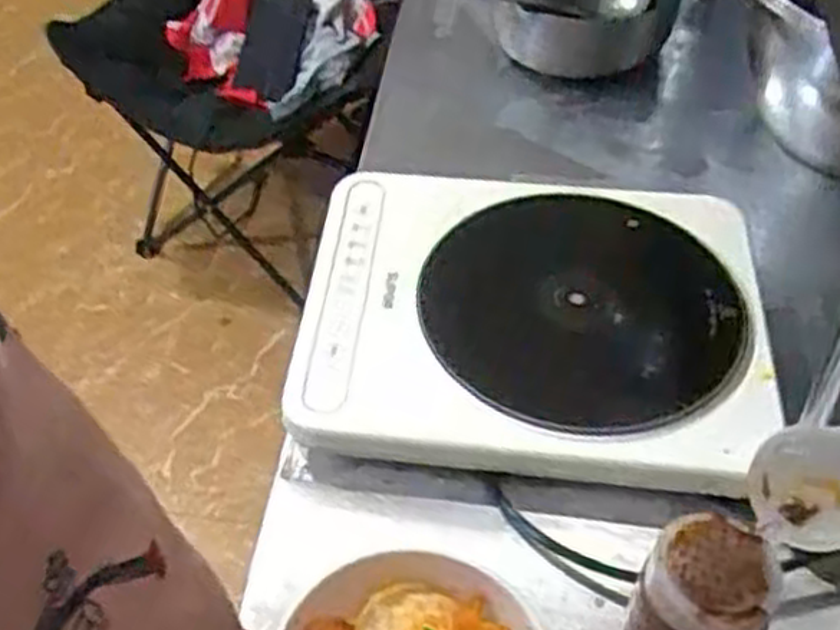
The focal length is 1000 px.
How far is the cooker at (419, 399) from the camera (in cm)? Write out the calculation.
Edges: (291, 354), (782, 402)
Physical span ≈ 35.0 cm
Span in pixels = √((782 − 291)² + (402 − 354)²) = 493 px
Depth = focal length × physical span / span in pixels = 1000 × 35.0 / 493 = 71.0 cm
